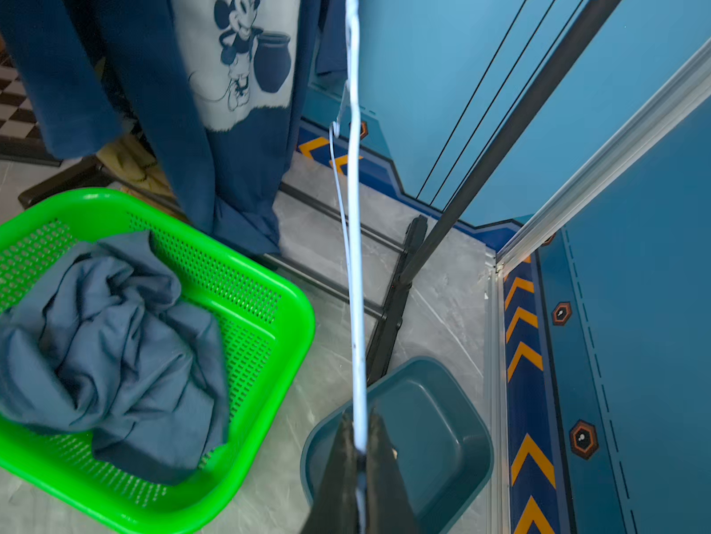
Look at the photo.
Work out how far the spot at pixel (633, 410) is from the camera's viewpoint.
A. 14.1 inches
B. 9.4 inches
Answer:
A
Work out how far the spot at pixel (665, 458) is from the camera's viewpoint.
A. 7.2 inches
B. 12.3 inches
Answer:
B
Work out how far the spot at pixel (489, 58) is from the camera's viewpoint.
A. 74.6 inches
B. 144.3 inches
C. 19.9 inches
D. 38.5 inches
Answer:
C
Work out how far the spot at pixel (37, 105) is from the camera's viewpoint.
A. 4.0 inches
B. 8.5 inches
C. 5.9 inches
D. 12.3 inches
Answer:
B
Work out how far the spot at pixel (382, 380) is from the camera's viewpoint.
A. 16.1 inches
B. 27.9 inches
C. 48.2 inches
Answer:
A
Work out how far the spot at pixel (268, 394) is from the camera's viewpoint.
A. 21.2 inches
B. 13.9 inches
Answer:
B
